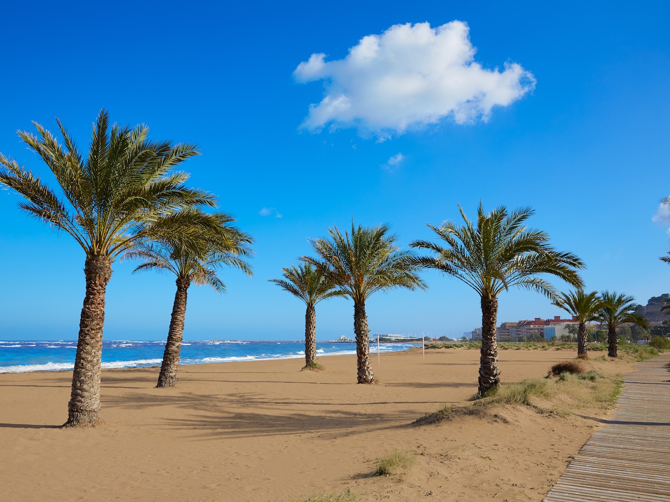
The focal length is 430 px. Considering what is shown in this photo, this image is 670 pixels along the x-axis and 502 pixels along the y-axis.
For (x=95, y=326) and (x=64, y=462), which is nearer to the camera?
(x=64, y=462)

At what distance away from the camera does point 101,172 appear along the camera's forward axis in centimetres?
1009

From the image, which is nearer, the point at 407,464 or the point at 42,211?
the point at 407,464

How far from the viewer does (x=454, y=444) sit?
7.64m

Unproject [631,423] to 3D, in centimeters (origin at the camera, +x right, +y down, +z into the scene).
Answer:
(658, 384, 956)

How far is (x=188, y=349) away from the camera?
74220mm

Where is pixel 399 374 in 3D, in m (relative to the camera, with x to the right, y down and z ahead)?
(3.76, 7.23, 25.20)

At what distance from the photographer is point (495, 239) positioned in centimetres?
1404

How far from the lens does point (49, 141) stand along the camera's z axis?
10.1 meters

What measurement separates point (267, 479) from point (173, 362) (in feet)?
40.8

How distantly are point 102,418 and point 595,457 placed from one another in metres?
10.4

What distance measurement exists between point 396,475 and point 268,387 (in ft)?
42.5

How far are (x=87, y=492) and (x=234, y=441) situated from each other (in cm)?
329

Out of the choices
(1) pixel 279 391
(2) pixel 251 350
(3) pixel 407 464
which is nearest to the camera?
(3) pixel 407 464

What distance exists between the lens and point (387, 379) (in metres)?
22.1

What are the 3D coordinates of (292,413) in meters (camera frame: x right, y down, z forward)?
(-1.22, 4.66, 12.41)

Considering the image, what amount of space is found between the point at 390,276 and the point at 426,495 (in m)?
14.0

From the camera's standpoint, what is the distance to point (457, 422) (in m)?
9.17

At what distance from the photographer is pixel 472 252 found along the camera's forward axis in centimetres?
1444

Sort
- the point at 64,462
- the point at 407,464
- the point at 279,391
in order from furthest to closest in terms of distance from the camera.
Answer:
1. the point at 279,391
2. the point at 64,462
3. the point at 407,464

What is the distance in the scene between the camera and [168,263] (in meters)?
17.9

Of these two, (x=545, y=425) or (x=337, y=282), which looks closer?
(x=545, y=425)

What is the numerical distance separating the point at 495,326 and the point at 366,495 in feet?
32.5
